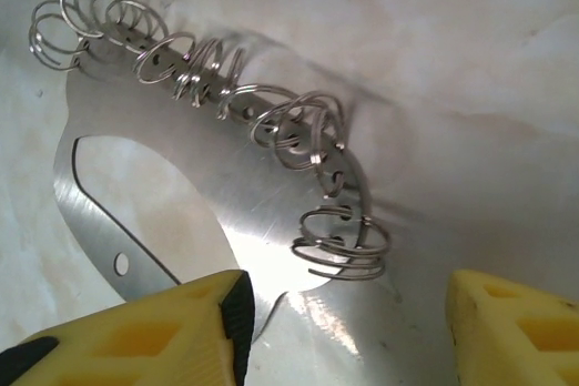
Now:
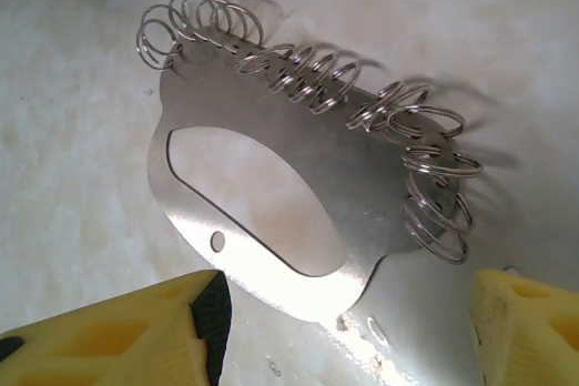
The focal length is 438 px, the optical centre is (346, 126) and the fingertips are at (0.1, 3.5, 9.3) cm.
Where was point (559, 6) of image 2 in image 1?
out of view
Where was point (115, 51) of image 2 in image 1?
[6, 50]
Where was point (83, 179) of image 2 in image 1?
out of view
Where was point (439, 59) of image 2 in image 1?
[312, 42]
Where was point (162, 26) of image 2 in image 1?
[60, 20]
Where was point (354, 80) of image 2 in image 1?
[235, 73]
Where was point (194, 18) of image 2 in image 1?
[90, 14]
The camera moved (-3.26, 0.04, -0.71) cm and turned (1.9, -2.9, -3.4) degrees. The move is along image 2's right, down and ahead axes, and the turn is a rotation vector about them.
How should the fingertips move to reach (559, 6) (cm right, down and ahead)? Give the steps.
In image 1: out of view, so can't triangulate
Depth by eye ~ 12.6 cm
Right of the camera = (x - centre x) * depth / focal length = (559 - 346) * 12.6 / 438 = 6.1 cm
Down from the camera = (y - centre y) * depth / focal length = (6 - 126) * 12.6 / 438 = -3.5 cm
From the fingertips = (right, down, depth) - fingertips = (6.1, -3.5, 12.6) - (0.1, 3.5, 9.3) = (6.0, -7.0, 3.3) cm
Between the fingers? no
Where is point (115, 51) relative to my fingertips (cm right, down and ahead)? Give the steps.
In image 1: (6, 50)
Lens distortion: small
Corrected for the turn = (6, 50) rotated by (-1.9, 2.9, 3.4) degrees = (46, 49)
Parallax in x = 46 - 115 = -69 px
Pixels from centre = 46 - 346 = -300 px
Depth = (focal length * move right - pixels from centre * move ahead) / parallax = (438 * (-3.26) - (-300) * (-0.71)) / (-69) = (-1427.88 - 213) / (-69) = -1640.88 / (-69) = 23.8 cm
Right of the camera = (x - centre x) * depth / focal length = (115 - 346) * 23.8 / 438 = -12.6 cm
Down from the camera = (y - centre y) * depth / focal length = (51 - 126) * 23.8 / 438 = -4.1 cm
From the fingertips = (right, down, depth) - fingertips = (-12.6, -4.1, 23.8) - (0.1, 3.5, 9.3) = (-12.7, -7.6, 14.5) cm
Between the fingers? no
